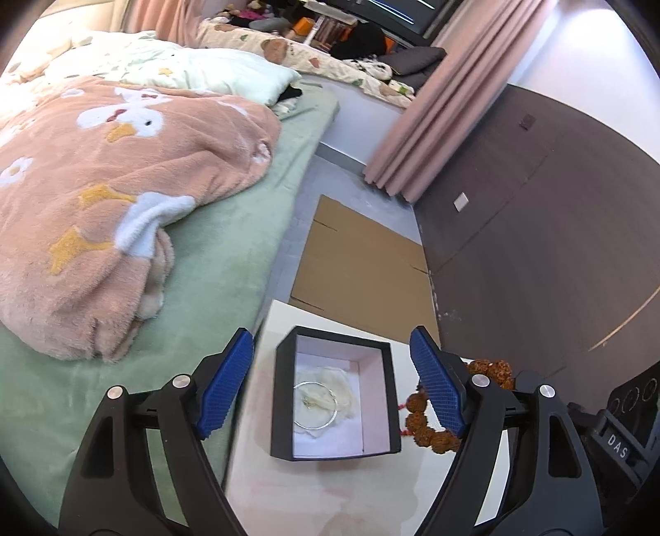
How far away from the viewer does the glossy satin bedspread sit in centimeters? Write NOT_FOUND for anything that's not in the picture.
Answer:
NOT_FOUND
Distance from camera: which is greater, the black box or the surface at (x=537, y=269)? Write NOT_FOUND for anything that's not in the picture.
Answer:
surface at (x=537, y=269)
